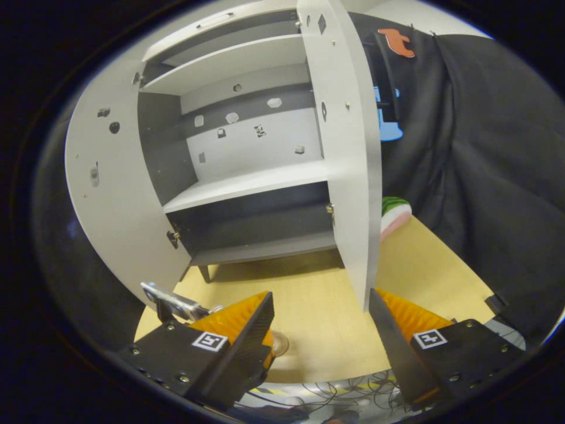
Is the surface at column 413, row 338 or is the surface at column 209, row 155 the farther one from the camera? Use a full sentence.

Comparing the surface at column 209, row 155 and the surface at column 413, row 338, the more distant object is the surface at column 209, row 155.

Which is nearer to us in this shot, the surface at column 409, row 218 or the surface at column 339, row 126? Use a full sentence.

The nearer to the camera, of the surface at column 409, row 218 and the surface at column 339, row 126, is the surface at column 339, row 126.

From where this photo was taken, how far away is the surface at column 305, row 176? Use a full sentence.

The camera is separated from the surface at column 305, row 176 by 44.0 cm.

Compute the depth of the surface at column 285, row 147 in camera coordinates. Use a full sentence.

From where the picture was taken, the surface at column 285, row 147 is about 65.4 cm away.

